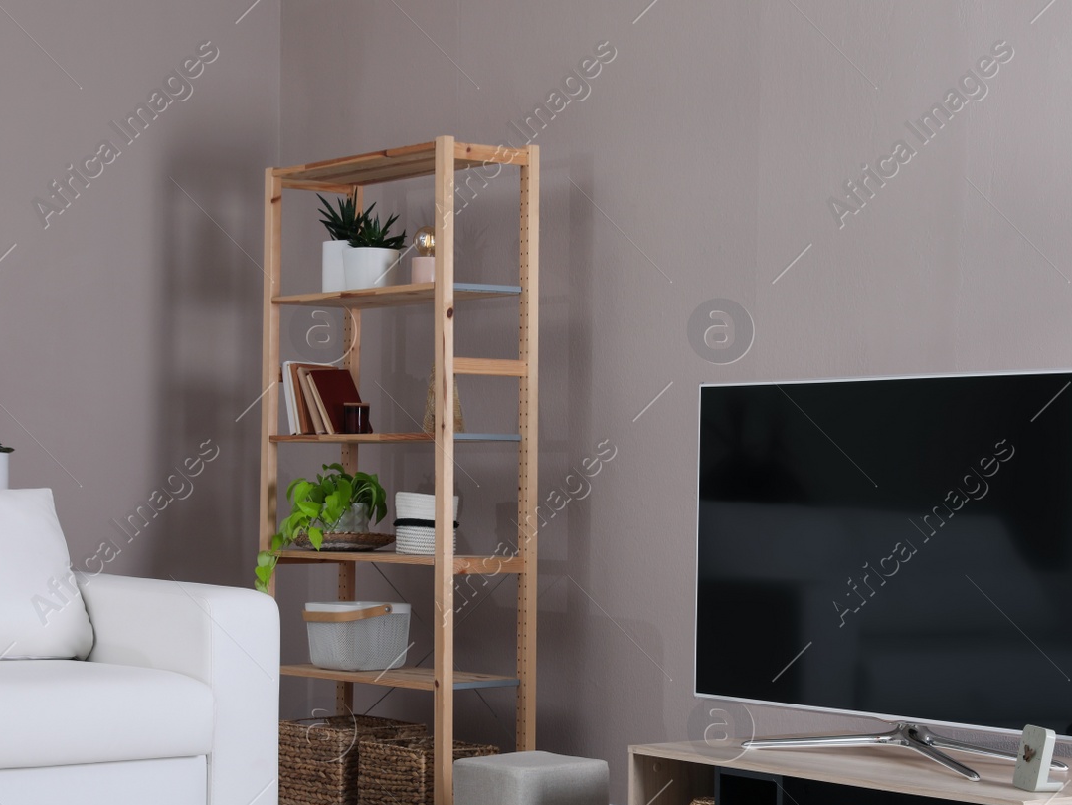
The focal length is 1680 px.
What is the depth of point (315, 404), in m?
4.805
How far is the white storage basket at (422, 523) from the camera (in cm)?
452.3
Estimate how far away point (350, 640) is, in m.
4.668
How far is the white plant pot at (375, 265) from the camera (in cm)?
469.1
